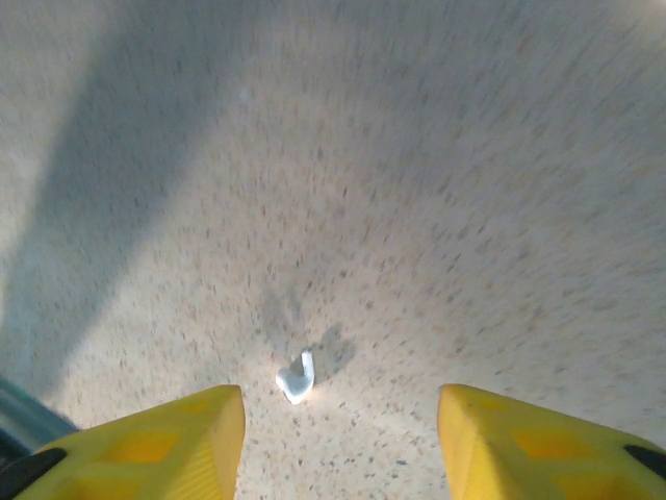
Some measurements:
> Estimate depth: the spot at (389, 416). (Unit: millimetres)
229
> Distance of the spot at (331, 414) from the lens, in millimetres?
243
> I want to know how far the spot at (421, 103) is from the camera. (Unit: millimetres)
225
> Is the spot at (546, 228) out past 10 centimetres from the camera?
yes
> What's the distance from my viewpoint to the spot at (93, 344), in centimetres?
32.5
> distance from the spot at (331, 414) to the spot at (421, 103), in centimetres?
18.7
